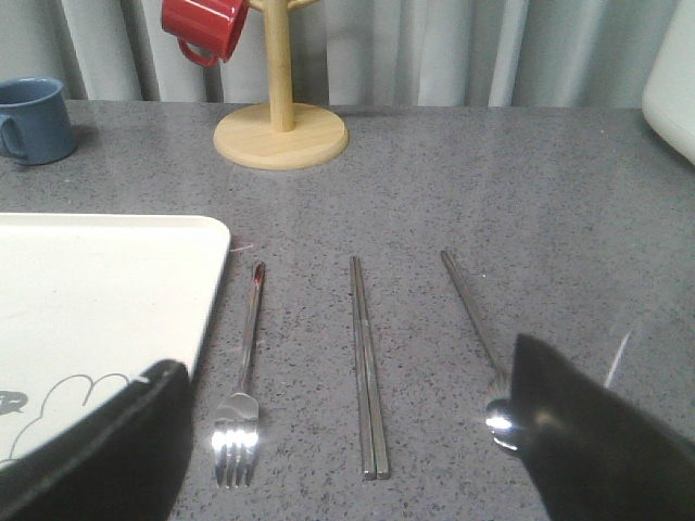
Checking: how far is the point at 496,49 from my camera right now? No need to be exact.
Approx. 66 centimetres.
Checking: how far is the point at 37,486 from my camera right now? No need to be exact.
Approx. 7 centimetres.
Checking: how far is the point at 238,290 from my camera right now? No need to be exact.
Approx. 40 centimetres.
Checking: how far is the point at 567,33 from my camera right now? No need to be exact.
Approx. 66 centimetres.
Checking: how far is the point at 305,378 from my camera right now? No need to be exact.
Approx. 34 centimetres.
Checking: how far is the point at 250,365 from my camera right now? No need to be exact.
Approx. 35 centimetres.
